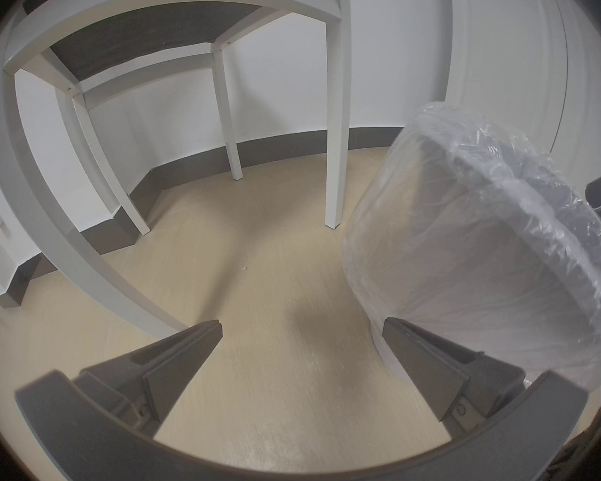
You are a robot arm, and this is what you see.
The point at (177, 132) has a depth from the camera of eighteen inches.
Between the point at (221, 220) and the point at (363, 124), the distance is twenty-six inches.
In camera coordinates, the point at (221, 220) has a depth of sixteen inches.
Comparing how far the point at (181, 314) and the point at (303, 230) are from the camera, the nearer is the point at (181, 314).
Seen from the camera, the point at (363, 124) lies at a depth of twenty-five inches.
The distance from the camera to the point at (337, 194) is twelve inches.
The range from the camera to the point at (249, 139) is twenty-two inches.
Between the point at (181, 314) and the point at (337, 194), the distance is thirteen inches.
